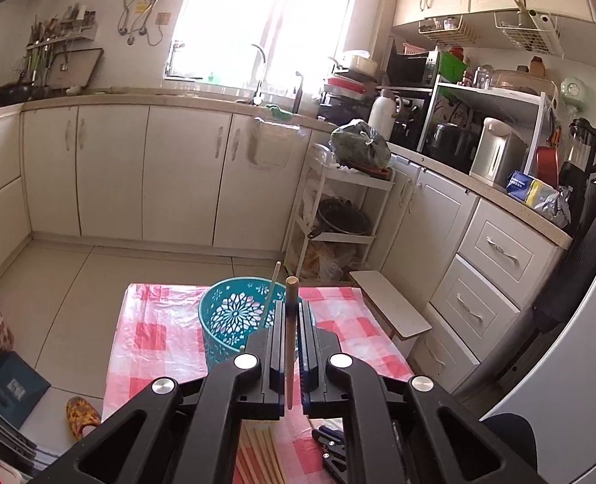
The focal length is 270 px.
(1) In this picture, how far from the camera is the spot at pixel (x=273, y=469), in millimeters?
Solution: 244
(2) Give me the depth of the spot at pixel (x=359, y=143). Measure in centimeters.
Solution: 98.1
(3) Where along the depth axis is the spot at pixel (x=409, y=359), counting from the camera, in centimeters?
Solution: 94.9
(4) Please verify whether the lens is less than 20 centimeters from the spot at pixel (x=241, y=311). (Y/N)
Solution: N
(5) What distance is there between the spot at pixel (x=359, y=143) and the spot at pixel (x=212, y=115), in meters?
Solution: 0.624
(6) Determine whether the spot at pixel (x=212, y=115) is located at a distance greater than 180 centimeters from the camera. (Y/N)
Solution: N
